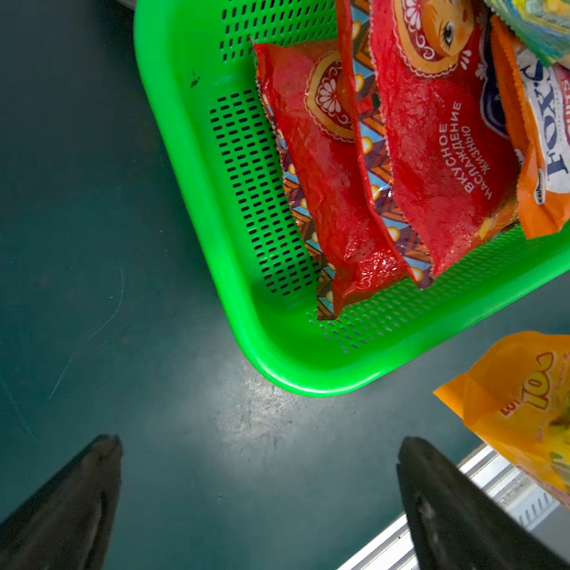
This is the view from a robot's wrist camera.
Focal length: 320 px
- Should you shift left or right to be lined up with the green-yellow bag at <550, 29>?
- Right
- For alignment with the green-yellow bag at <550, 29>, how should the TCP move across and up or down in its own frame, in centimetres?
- Right: 15.7 centimetres / up: 12.2 centimetres
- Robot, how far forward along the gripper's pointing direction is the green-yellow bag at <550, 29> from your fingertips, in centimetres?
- Approx. 14.8 centimetres
